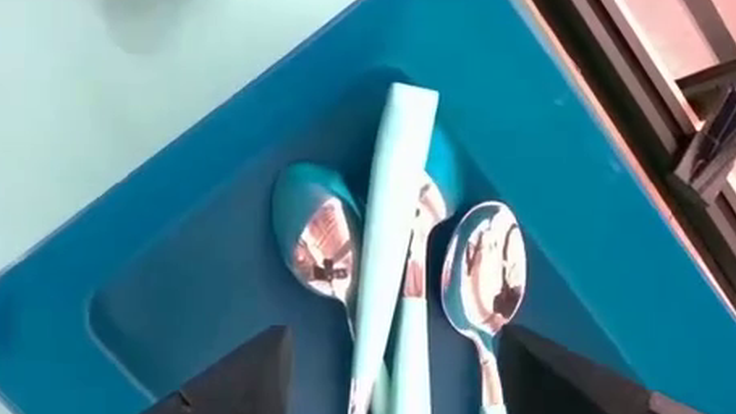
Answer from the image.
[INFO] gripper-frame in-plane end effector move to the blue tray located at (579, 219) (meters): right: 0.077; up: 0.000
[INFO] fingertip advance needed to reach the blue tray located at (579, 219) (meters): 0.106
